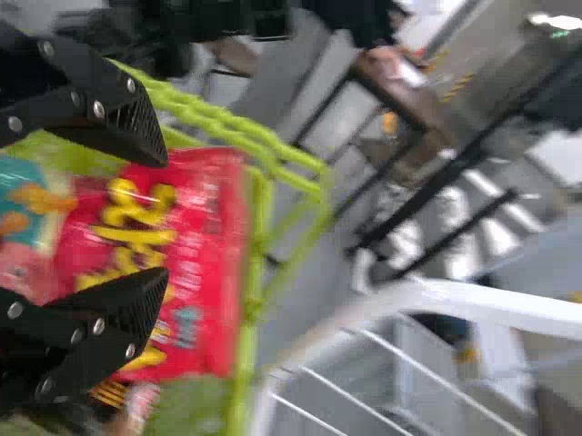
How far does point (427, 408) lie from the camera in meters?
1.595

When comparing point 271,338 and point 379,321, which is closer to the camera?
point 379,321

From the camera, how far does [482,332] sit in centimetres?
152.3

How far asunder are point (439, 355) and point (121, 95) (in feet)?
6.839

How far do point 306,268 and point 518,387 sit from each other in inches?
41.20

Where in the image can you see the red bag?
[196, 263]

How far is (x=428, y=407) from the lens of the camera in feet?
5.247

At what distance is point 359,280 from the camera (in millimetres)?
2077

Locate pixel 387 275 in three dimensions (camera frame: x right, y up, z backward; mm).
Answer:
(582, -377, -2249)

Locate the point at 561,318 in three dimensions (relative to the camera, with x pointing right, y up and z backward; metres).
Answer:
(0.148, -0.057, -0.197)

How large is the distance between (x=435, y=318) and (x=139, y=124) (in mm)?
2344

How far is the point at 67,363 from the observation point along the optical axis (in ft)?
0.340

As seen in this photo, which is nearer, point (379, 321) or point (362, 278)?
point (379, 321)

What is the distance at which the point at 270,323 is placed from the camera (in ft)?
5.098

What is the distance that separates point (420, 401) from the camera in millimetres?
1600

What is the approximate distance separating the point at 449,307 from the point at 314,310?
5.209ft

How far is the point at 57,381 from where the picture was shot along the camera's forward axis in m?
0.101

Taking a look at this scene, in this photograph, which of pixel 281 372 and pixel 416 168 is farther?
pixel 416 168
